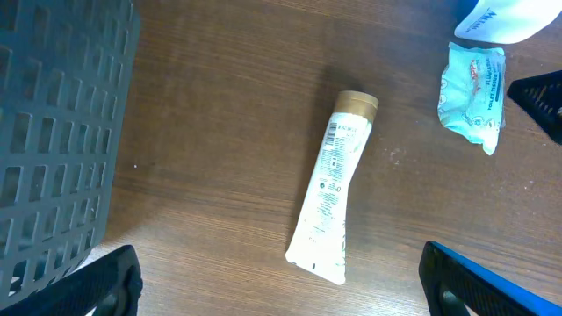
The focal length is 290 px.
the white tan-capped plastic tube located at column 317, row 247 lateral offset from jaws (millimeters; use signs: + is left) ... -41
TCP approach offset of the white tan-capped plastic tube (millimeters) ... 176
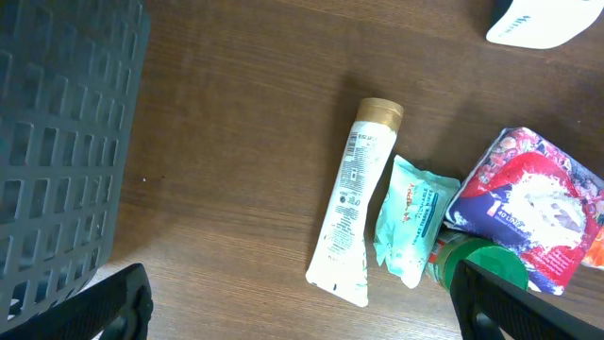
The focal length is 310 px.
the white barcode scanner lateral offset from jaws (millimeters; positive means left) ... -249
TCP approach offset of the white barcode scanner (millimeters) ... 286
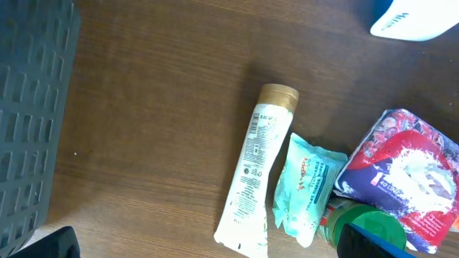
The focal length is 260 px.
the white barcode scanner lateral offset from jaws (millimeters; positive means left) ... -253
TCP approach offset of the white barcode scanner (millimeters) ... 286
